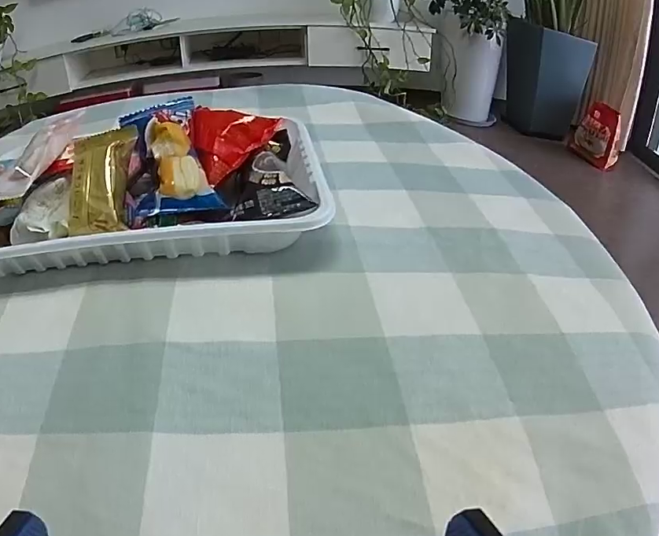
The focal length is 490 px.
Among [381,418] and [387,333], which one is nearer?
[381,418]

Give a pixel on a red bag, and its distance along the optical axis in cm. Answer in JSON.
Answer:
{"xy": [234, 142], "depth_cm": 32.3}

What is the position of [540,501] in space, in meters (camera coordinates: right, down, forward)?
(0.088, 0.085, 0.162)

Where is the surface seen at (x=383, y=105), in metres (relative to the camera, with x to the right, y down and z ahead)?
(0.067, -0.191, 0.540)

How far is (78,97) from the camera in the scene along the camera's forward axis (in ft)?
6.190

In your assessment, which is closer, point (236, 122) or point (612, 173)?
point (236, 122)

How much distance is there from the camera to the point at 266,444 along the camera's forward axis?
178 mm

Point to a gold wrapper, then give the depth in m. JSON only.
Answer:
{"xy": [97, 189], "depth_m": 0.269}

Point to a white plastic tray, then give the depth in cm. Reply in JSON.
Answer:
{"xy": [117, 253], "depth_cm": 26.0}

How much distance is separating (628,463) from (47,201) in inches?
14.19

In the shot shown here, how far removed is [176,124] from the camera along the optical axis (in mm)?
317

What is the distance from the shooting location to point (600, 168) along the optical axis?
6.424 ft

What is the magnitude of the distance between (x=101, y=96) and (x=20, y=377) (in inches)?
81.84

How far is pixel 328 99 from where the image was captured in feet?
1.793

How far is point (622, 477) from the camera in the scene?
0.171 metres

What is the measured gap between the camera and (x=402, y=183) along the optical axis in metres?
0.378

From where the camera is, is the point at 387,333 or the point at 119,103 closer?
the point at 387,333

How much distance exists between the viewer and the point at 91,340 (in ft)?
0.717

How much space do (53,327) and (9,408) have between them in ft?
0.188

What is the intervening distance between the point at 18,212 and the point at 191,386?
0.586ft
